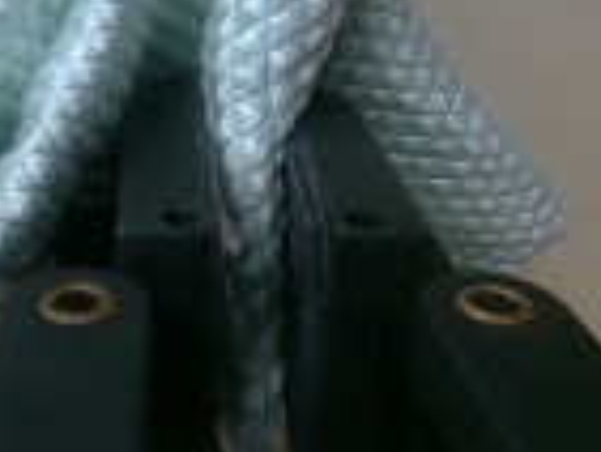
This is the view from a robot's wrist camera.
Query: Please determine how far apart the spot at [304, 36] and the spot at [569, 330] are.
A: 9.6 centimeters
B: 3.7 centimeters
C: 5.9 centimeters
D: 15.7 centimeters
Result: B
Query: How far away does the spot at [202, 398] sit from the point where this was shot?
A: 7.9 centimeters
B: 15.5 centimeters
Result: A
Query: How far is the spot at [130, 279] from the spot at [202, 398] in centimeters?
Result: 1.2 centimeters
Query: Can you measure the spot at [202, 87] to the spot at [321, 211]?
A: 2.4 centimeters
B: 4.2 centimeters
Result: A
